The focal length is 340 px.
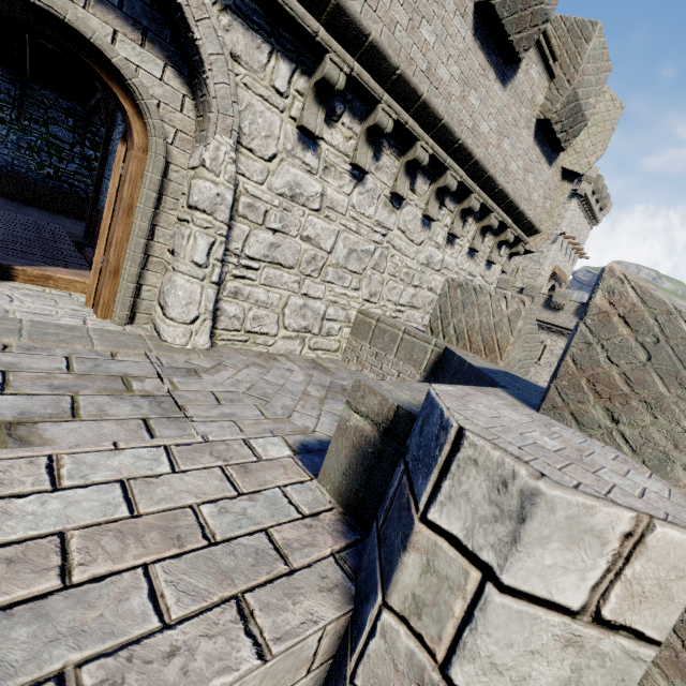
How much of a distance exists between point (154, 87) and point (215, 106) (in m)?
0.72

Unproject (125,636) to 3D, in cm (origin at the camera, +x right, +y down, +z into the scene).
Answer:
(-50, 67, 78)

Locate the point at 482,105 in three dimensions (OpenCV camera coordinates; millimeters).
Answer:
(2471, -4194, 6059)

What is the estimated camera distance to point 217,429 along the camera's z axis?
271 centimetres

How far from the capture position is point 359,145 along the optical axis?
16.6 feet

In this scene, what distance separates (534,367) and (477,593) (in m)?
41.4

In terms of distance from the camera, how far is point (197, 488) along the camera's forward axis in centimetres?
131

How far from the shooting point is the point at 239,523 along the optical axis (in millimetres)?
1211

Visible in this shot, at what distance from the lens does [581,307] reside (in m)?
34.0

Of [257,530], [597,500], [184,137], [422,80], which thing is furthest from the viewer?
[422,80]

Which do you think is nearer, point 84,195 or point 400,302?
point 400,302

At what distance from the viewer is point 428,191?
6480mm

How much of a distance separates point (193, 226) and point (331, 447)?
3.42 metres

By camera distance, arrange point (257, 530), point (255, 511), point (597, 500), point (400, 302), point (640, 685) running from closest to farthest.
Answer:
point (597, 500), point (257, 530), point (255, 511), point (640, 685), point (400, 302)

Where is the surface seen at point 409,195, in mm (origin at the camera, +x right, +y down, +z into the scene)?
(1215, -2672, 6219)

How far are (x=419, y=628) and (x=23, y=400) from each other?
9.08 feet

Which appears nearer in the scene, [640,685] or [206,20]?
[640,685]

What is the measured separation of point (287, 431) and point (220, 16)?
4.31m

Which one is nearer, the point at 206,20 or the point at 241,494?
the point at 241,494

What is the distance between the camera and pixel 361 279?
20.3ft

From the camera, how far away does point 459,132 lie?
5832 millimetres

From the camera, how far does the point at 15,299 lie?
153 inches

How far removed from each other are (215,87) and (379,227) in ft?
10.5
